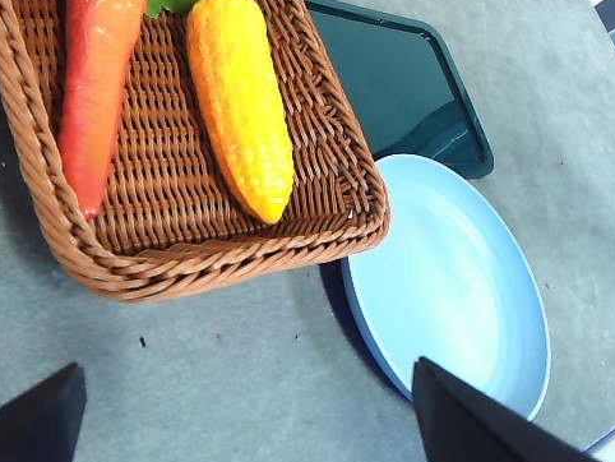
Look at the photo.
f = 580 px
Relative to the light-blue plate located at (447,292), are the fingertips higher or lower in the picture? lower
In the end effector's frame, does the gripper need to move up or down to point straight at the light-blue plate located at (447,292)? down
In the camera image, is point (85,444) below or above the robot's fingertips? below
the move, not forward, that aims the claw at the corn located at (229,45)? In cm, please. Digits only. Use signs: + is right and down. -1.3, -5.8
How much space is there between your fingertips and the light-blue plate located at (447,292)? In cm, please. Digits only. 34.3
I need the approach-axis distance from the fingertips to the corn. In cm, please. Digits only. 23.2
